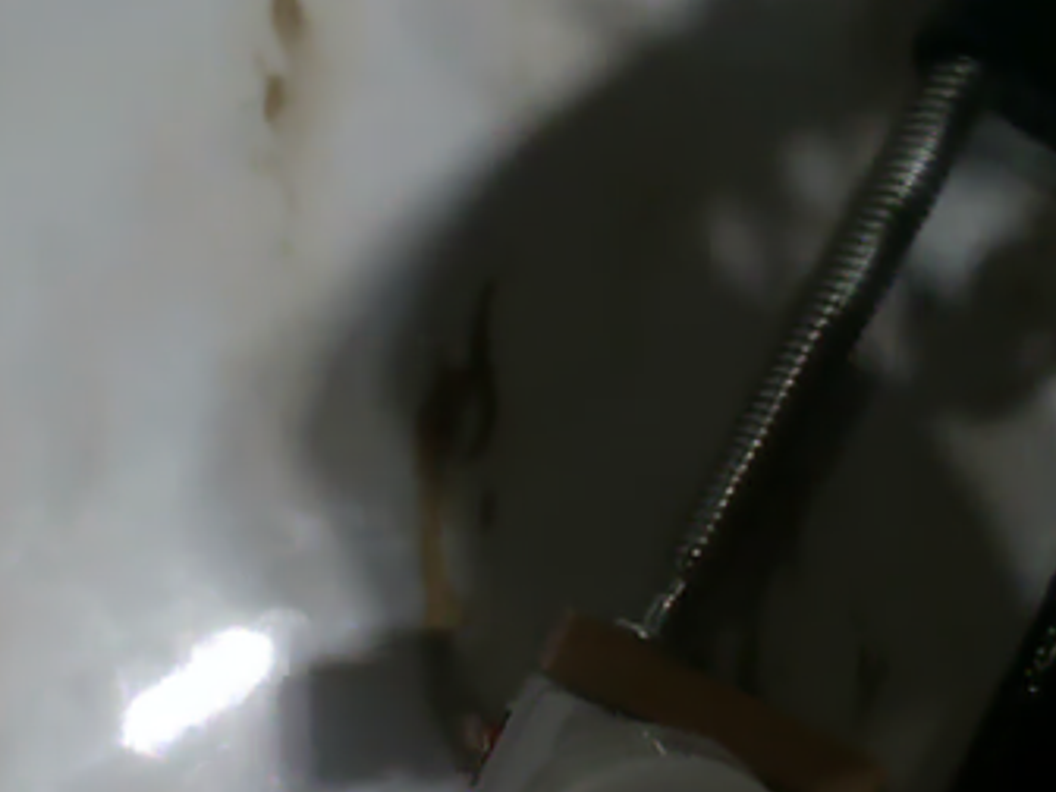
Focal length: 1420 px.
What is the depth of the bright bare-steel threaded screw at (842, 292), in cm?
31.3
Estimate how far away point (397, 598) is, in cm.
32.1
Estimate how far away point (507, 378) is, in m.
0.323
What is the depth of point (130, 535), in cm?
31.7
